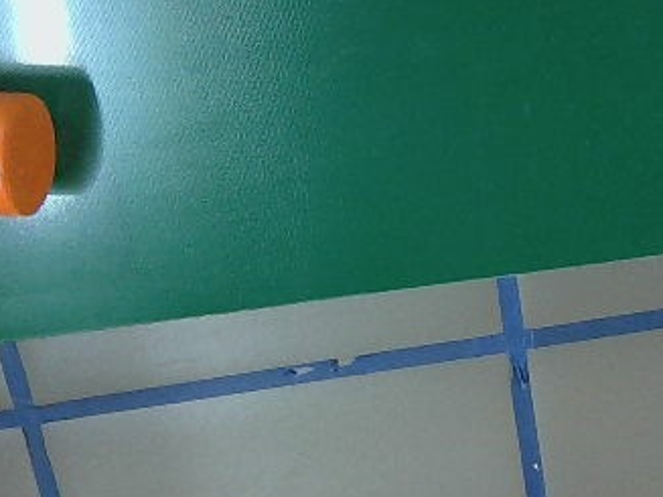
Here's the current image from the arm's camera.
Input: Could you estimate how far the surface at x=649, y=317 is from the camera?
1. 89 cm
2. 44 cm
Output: 2.
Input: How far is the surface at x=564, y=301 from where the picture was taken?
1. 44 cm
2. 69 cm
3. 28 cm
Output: 1.
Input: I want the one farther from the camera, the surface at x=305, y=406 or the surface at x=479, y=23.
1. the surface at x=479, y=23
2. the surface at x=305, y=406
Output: 2.
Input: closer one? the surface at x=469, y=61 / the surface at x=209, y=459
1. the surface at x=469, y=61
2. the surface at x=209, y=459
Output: 1.
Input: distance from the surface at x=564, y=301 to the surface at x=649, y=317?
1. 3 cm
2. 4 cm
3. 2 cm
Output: 2.
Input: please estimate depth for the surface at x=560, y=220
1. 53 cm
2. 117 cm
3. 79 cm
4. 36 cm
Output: 4.
